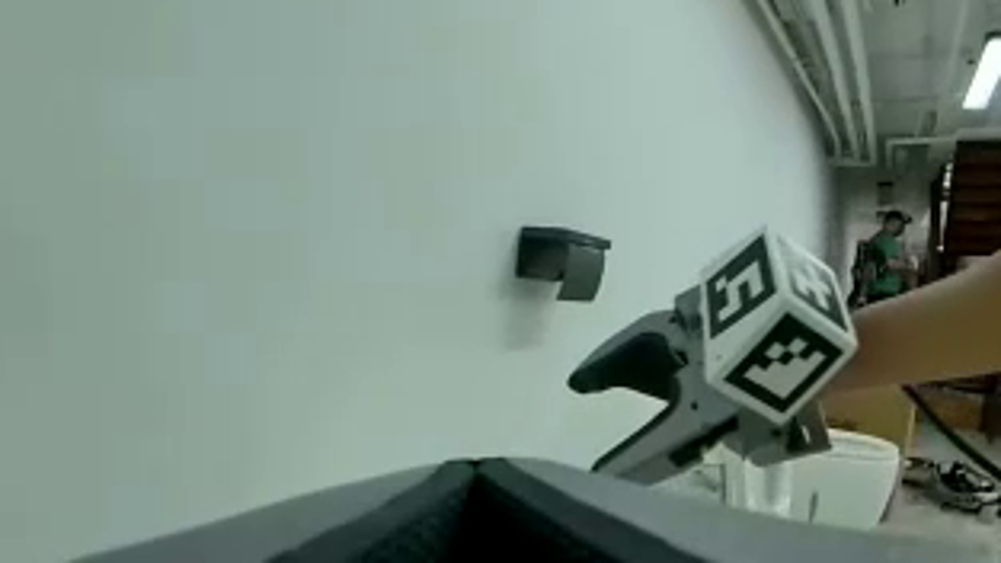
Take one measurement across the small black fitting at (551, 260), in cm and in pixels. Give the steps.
Real size ≈ 18.1 cm
Endpoints: (516, 253), (603, 272)
Size in the image = √((603 − 516)² + (272 − 253)²) = 89 px
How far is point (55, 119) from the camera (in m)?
0.419
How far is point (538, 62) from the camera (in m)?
0.967
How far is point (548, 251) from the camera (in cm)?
89.9
